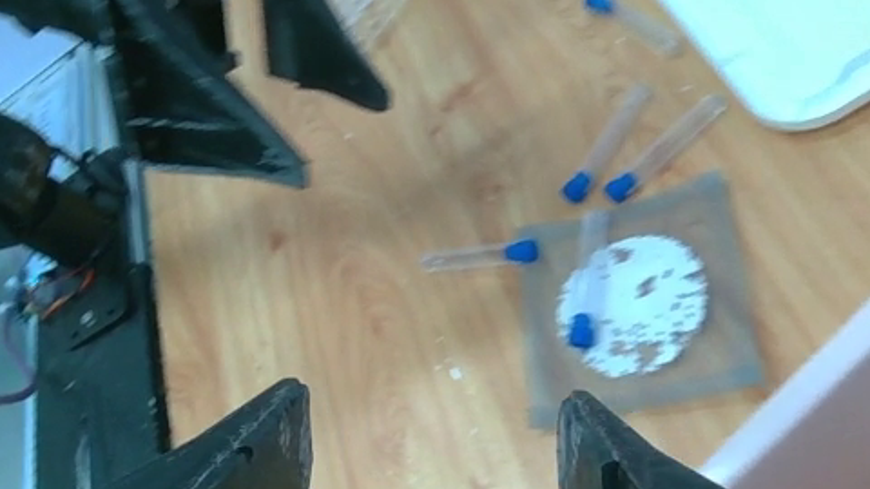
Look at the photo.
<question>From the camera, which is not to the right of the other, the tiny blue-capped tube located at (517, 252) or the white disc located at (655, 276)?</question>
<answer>the tiny blue-capped tube</answer>
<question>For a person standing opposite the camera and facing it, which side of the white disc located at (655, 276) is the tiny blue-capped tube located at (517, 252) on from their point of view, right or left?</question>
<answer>right</answer>
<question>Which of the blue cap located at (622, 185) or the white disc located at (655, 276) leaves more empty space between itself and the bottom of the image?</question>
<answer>the blue cap</answer>
